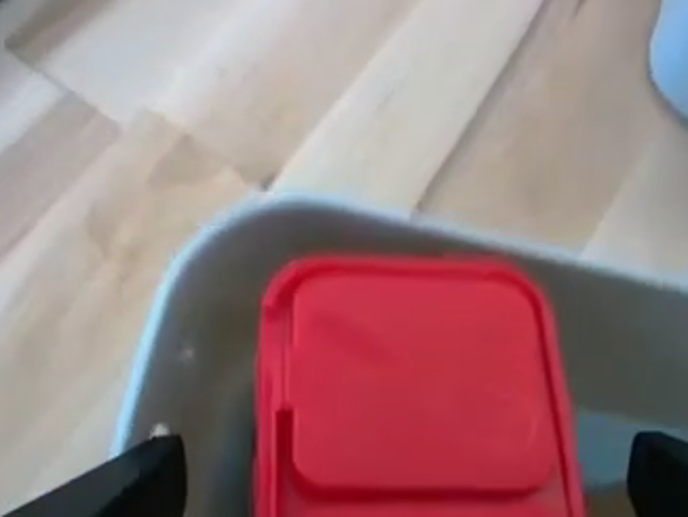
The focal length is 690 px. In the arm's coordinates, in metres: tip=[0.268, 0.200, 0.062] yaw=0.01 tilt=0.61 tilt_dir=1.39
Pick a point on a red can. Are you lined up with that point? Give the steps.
Red can: at (418, 482)
Where the gripper would land if lowered vertically: (410, 461)
Offset right in the picture ≈ -0.002 m
Offset up in the picture ≈ -0.004 m
Picture right, in the arm's axes = (cos(yaw), sin(yaw)) = (cos(0.01), sin(0.01)) = (1.000, 0.010)
Picture up, in the arm's axes = (-sin(yaw), cos(yaw)) = (-0.010, 1.000)
Move = offset right × picture right + offset up × picture up = -0.002 × (1.000, 0.010) + (-0.004) × (-0.010, 1.000) = (-0.002, -0.004) m
Target = tip + move = (0.268, 0.200) + (-0.002, -0.004) = (0.266, 0.196) m
Distance to move = √((-0.002)² + (-0.004)²) = 0.004 m
Lined up (within 0.02 m)? 0.004 < 0.02, so yes
